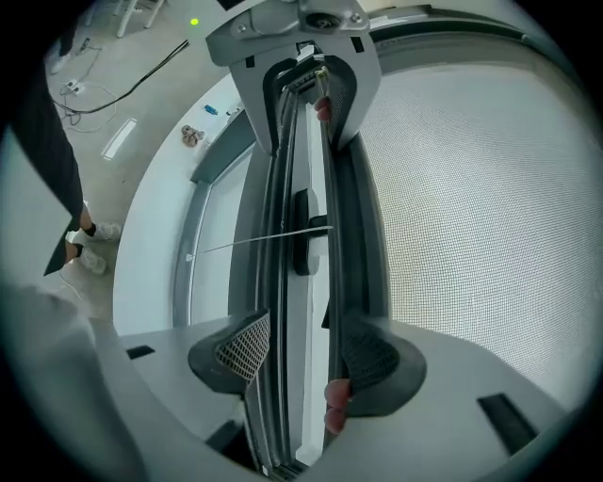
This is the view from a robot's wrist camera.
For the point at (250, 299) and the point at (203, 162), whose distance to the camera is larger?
point at (203, 162)
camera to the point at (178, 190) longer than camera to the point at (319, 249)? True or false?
true
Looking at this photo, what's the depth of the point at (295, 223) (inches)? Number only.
7.1
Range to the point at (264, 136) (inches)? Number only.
4.4
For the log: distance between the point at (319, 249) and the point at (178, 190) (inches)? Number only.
33.7
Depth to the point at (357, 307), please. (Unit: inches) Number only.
3.9
